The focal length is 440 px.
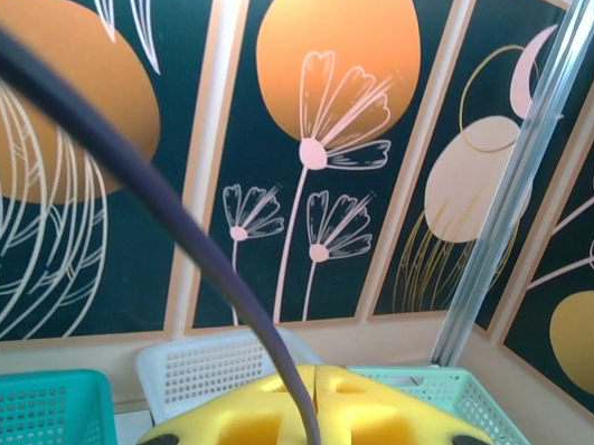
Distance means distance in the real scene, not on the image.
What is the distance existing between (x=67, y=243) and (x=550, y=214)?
2.599 feet

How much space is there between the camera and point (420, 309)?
0.906m

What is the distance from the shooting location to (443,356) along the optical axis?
97.6cm

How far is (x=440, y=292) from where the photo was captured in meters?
0.912

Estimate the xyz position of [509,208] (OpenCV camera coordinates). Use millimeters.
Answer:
(417, -27, 853)

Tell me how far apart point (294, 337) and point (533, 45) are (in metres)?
0.645

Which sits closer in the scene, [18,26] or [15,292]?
[18,26]

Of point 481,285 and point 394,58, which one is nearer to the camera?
point 394,58

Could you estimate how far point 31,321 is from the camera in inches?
22.86

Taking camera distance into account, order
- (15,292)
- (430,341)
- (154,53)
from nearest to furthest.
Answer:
(154,53)
(15,292)
(430,341)

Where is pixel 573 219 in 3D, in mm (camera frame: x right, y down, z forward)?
(486, -5, 759)

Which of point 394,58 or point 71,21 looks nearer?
point 71,21

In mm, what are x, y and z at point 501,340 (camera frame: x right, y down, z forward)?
(414, 238, 876)

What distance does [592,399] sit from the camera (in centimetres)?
71.9

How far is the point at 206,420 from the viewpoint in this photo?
69 millimetres

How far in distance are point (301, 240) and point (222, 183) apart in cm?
16.8

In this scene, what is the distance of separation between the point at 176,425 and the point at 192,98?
20.86 inches

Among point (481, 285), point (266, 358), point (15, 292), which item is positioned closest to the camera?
point (15, 292)

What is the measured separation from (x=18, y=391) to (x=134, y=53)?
42.3 centimetres

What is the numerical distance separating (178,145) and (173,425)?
20.97 inches

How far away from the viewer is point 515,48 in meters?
0.732

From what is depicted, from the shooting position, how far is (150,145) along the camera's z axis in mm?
554

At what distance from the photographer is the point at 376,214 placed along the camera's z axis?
2.469 ft
